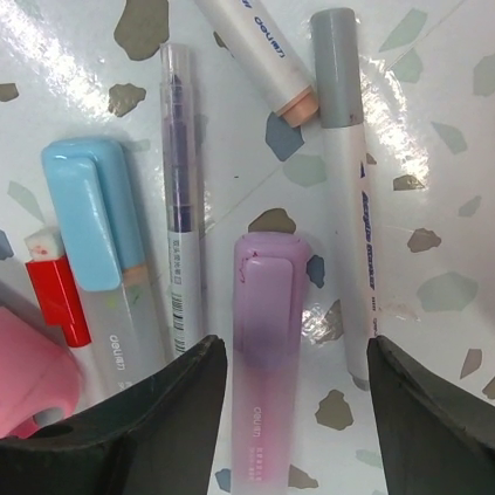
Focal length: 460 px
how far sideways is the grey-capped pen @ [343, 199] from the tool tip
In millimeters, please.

15 millimeters to the right

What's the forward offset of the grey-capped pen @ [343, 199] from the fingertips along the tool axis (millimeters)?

roughly 30 millimeters

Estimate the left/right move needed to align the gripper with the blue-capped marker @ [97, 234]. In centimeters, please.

5.9 centimeters to the left

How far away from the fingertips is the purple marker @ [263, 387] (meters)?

roughly 0.024 meters

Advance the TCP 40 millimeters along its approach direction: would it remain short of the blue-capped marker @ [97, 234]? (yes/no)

no

